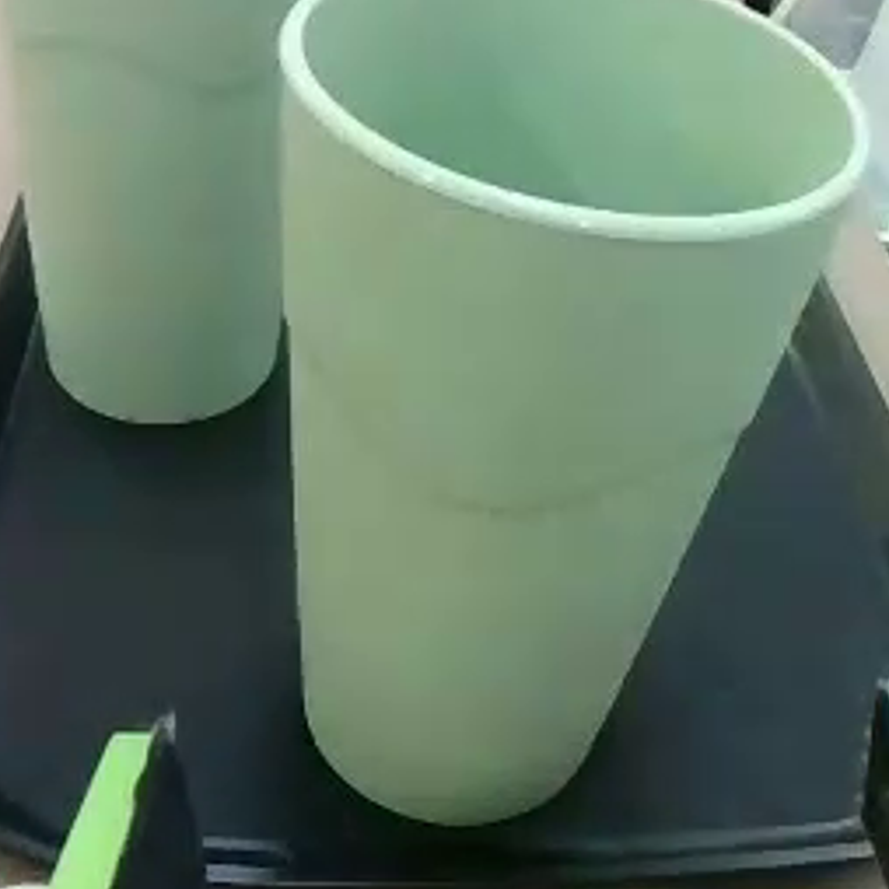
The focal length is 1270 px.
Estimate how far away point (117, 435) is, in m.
0.301
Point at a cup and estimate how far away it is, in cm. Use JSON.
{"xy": [533, 435], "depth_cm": 16.3}
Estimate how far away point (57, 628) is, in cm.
25.1
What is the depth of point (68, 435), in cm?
29.8
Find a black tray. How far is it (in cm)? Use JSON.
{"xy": [96, 568], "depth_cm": 26.7}
